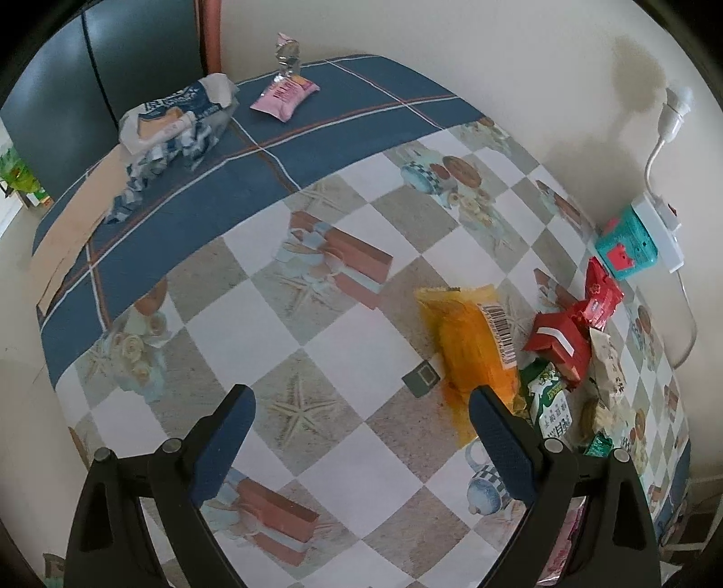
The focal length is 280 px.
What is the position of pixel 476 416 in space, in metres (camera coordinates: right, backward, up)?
(0.048, -0.101, -0.043)

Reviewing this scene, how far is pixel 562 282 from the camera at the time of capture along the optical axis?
253 mm

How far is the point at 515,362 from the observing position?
165 millimetres

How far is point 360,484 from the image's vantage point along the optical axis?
16.2 centimetres

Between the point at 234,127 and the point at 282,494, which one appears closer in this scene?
the point at 282,494

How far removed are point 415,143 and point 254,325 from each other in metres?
0.270

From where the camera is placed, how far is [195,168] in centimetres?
22.3

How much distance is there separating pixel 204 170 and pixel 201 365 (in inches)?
7.63

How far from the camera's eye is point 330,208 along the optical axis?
0.229 meters

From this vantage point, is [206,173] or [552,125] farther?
[552,125]

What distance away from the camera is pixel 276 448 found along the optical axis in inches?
6.35

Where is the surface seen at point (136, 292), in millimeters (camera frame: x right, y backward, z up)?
(-187, -176, 15)

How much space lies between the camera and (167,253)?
19.1cm

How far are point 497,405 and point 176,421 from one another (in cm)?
19.6

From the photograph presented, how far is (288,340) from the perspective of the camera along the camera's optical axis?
0.614 ft

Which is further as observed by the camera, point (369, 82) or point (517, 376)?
point (369, 82)

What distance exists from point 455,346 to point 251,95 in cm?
40.5

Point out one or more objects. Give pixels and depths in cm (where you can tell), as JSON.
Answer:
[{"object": "teal box", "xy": [626, 244]}, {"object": "checked tablecloth", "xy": [316, 317], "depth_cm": 19.6}, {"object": "orange packet", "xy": [475, 344], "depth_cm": 16.4}]
